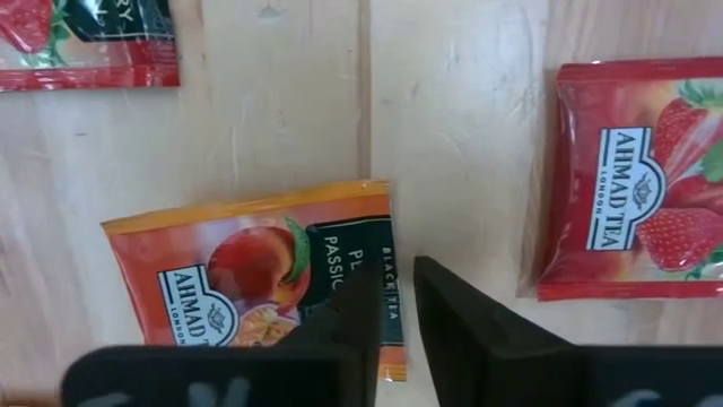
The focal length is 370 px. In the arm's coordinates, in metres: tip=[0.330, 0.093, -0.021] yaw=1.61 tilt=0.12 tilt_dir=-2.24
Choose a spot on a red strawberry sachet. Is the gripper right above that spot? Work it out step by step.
Red strawberry sachet: pixel (633, 181)
Spot straight below the gripper: (397, 268)
Offset right in the image ≈ 0.057 m
Offset up in the image ≈ 0.030 m
Image right, in the arm's axes = (cos(yaw), sin(yaw)) = (cos(1.61), sin(1.61)) = (-0.039, 0.999)
Image up, in the arm's axes = (-sin(yaw), cos(yaw)) = (-0.999, -0.039)
Move = offset right × image right + offset up × image up = 0.057 × (-0.039, 0.999) + 0.030 × (-0.999, -0.039) = (-0.032, 0.056) m
Goal = tip + move = (0.330, 0.093) + (-0.032, 0.056) = (0.298, 0.149) m
Length of the move = √((-0.032)² + 0.056²) = 0.064 m
Lined up (within 0.02 m)? 0.064 ≥ 0.02, so no
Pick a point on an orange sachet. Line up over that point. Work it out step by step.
Orange sachet: pixel (260, 288)
Spot straight below the gripper: (397, 268)
Offset right in the image ≈ -0.039 m
Offset up in the image ≈ -0.004 m
Image right, in the arm's axes = (cos(yaw), sin(yaw)) = (cos(1.61), sin(1.61)) = (-0.039, 0.999)
Image up, in the arm's axes = (-sin(yaw), cos(yaw)) = (-0.999, -0.039)
Move = offset right × image right + offset up × image up = -0.039 × (-0.039, 0.999) + (-0.004) × (-0.999, -0.039) = (0.006, -0.039) m
Goal = tip + move = (0.330, 0.093) + (0.006, -0.039) = (0.336, 0.054) m
Length of the move = √(0.006² + (-0.039)²) = 0.039 m
Lined up already (within 0.02 m)? 0.039 ≥ 0.02, so no
